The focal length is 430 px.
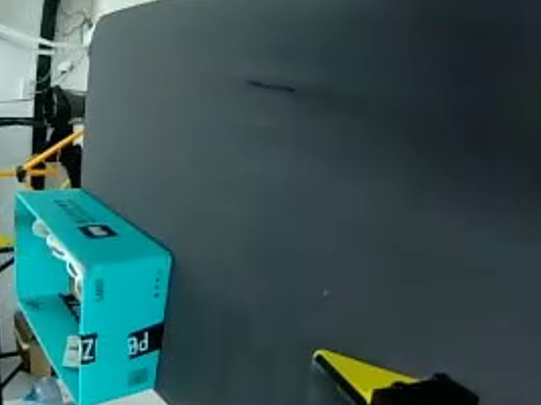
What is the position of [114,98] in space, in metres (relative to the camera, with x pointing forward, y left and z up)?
(0.781, 0.299, 0.209)

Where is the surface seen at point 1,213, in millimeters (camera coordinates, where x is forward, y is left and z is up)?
(2906, 2121, -86)

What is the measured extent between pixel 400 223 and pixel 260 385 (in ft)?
0.984

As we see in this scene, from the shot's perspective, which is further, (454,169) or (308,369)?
(308,369)

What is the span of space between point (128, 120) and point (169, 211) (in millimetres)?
207

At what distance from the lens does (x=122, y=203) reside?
77.9 cm

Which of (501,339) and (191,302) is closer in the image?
(501,339)

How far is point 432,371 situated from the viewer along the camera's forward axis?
38.3cm

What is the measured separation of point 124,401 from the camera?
7.995 feet

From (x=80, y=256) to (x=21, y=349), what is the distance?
10.866 ft

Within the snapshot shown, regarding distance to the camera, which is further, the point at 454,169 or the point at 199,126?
the point at 199,126

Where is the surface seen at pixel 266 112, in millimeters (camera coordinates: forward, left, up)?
(518, 2, 110)

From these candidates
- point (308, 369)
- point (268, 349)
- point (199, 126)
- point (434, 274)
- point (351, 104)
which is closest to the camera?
point (434, 274)

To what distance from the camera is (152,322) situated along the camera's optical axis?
2.238ft

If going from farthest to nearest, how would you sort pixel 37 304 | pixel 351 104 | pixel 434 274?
1. pixel 37 304
2. pixel 351 104
3. pixel 434 274

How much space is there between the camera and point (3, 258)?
9.826ft

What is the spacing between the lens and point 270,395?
1.762 feet

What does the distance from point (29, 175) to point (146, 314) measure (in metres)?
2.316

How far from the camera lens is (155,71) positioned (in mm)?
677

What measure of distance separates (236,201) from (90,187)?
0.468 m

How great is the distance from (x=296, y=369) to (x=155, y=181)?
1.267 feet

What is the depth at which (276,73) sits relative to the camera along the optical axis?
500 millimetres

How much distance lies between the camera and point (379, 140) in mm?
419
